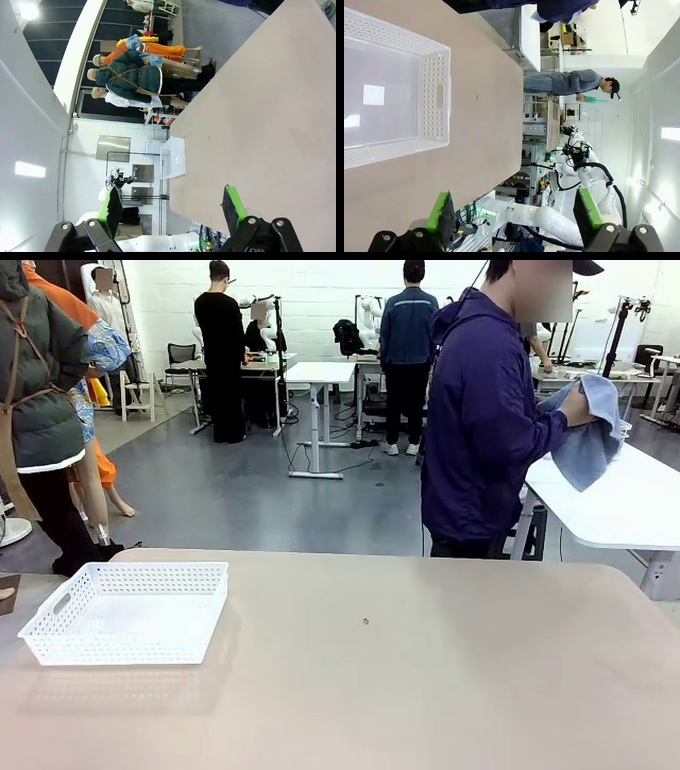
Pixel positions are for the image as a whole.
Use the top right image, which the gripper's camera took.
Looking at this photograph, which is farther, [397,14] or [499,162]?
[499,162]

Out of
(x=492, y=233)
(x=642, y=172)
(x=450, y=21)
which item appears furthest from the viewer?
(x=642, y=172)

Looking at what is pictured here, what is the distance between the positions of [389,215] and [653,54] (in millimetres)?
4595

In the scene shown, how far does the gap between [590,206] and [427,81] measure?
441mm

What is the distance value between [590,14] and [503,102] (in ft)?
12.940

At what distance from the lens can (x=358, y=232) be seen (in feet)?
0.968

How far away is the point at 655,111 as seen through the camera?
353.2cm

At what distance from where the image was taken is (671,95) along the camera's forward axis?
2.922m

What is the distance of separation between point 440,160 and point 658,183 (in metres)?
3.930

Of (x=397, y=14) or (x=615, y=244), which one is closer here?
(x=615, y=244)

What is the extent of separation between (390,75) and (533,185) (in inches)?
93.90

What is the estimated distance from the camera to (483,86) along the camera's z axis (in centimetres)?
76.4

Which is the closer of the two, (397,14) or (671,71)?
(397,14)

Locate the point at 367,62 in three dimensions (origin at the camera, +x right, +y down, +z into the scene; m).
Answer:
(-0.254, -0.113, 0.324)

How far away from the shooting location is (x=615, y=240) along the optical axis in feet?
0.281

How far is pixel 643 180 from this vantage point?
3856 millimetres

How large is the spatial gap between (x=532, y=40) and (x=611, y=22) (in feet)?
10.548

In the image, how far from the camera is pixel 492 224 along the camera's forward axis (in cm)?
109.5

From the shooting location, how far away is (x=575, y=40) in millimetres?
4076

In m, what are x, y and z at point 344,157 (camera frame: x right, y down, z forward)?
(-0.237, 0.045, 0.250)

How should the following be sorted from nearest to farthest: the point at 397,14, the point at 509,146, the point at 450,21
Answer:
the point at 397,14 → the point at 450,21 → the point at 509,146

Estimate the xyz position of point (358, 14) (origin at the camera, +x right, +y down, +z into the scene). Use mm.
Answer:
(-205, -150, 222)

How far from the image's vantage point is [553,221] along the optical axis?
36.75 inches
